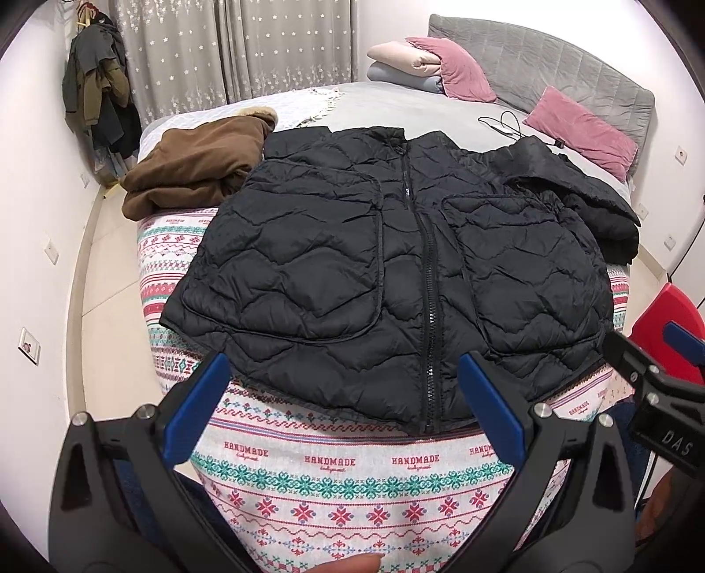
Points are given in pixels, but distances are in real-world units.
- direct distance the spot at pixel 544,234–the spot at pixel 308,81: 243.9 cm.
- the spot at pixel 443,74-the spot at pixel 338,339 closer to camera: The spot at pixel 338,339.
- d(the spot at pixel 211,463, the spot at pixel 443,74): 184.6 cm.
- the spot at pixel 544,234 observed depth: 30.6 cm.
